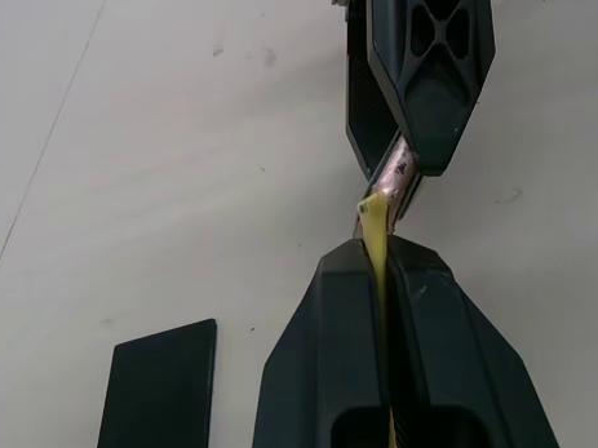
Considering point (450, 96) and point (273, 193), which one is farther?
point (273, 193)

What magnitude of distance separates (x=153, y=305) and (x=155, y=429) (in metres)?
0.061

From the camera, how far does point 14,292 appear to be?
12.25 inches

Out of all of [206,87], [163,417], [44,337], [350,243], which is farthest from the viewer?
[206,87]

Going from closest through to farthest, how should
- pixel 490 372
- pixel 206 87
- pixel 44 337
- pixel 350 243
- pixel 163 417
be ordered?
pixel 490 372 → pixel 350 243 → pixel 163 417 → pixel 44 337 → pixel 206 87

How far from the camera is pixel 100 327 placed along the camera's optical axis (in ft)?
0.864

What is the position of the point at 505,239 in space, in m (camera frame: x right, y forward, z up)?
(0.078, 0.188, -0.006)

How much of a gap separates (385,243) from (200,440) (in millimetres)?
149

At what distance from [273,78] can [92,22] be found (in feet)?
0.900

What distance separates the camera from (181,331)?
23.6 cm

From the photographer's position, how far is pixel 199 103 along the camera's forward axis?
331 mm

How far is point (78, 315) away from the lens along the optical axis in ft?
0.904

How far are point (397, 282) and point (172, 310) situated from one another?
7.46 inches

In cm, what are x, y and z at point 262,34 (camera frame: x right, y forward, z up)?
(-2.5, 34.1, 12.8)

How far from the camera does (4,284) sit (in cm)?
32.0

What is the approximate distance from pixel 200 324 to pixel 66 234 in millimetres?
136

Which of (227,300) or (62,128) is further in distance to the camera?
(62,128)

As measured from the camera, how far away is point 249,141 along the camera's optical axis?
287mm

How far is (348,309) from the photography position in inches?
2.79

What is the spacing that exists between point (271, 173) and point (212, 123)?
0.070 metres

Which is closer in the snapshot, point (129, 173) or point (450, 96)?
point (450, 96)

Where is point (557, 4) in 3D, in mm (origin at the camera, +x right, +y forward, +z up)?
(129, 240, 110)

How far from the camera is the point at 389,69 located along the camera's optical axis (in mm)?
112
